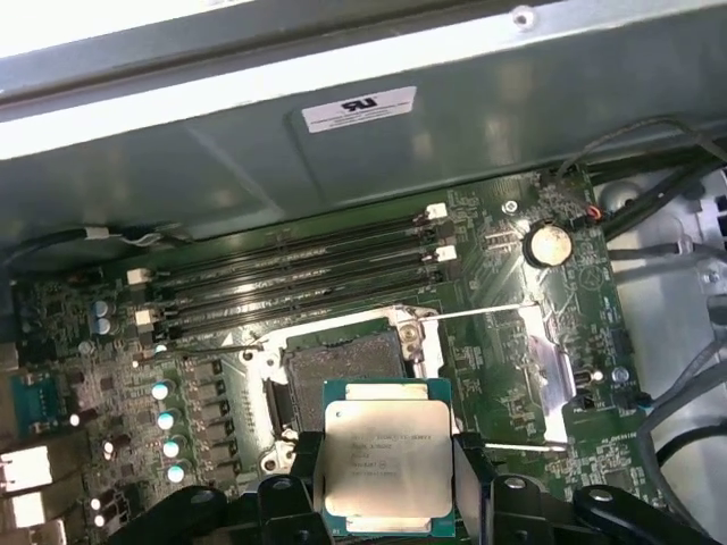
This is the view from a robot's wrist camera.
How far off is the surface at column 273, row 225 from whoever took this picture?
Answer: around 23.3 cm
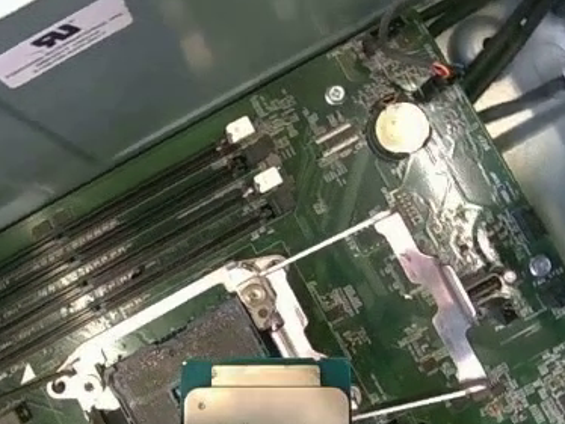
How far off is the cover at column 435, row 278 from whoever took this picture?
Answer: around 23.0 cm
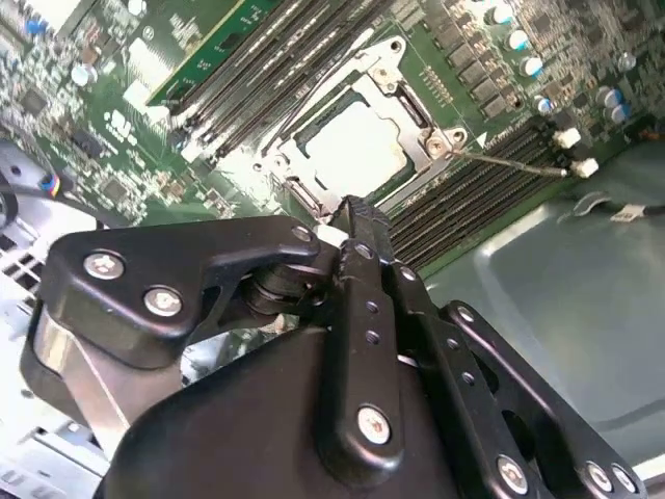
How far off is the surface at column 96, row 146 from whoever took this picture?
Answer: around 22.6 cm
